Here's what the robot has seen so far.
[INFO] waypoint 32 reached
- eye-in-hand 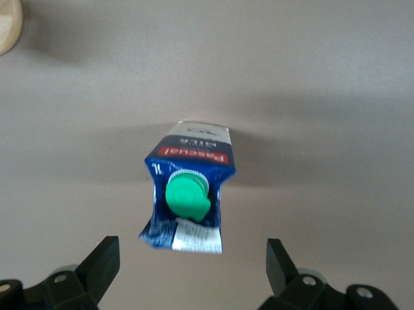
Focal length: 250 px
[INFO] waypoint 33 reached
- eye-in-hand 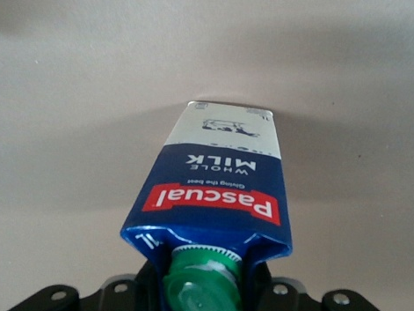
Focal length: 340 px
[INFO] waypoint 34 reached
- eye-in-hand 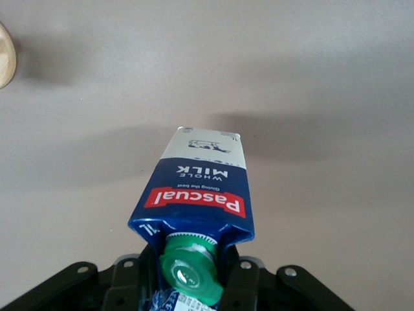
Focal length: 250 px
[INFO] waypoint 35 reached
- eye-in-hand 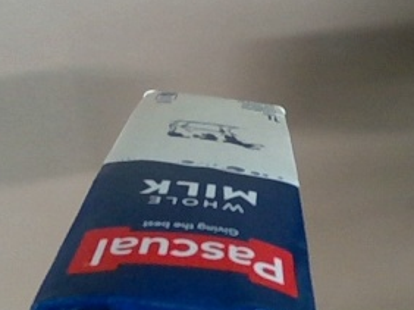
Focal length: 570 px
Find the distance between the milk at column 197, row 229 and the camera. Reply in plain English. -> From the viewpoint of this photo, the milk at column 197, row 229 is 14.5 cm away.
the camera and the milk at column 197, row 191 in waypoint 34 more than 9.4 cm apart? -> Yes.
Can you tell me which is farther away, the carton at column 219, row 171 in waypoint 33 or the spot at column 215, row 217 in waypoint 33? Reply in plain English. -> Of the two, the carton at column 219, row 171 in waypoint 33 and the spot at column 215, row 217 in waypoint 33, the farther is the carton at column 219, row 171 in waypoint 33.
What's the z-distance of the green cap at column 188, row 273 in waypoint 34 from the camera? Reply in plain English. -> The distance from the camera to the green cap at column 188, row 273 in waypoint 34 is 11.8 cm.
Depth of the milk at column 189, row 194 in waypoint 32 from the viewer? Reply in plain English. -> The estimated depth of the milk at column 189, row 194 in waypoint 32 from the camera is 17.6 cm.
